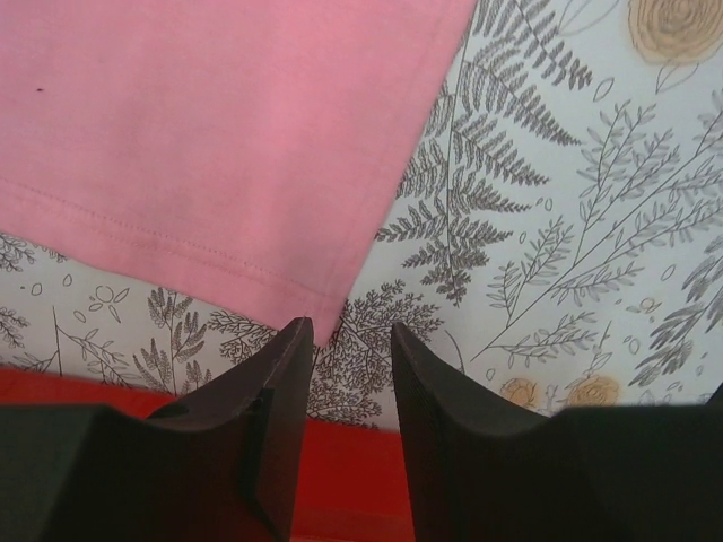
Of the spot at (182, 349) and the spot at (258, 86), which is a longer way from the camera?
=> The spot at (182, 349).
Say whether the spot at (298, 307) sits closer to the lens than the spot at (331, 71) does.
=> Nope.
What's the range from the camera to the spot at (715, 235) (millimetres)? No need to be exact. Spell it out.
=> One hundred ninety millimetres.
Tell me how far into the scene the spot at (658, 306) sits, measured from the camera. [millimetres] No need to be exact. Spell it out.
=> Two hundred four millimetres.
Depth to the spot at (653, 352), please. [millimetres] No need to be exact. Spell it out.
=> Two hundred fifteen millimetres.
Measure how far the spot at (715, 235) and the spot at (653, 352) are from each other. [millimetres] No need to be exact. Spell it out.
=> Sixty-two millimetres.
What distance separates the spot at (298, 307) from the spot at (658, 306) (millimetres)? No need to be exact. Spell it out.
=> One hundred sixty-six millimetres.
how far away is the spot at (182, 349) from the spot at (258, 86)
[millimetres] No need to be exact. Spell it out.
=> One hundred twenty-two millimetres.
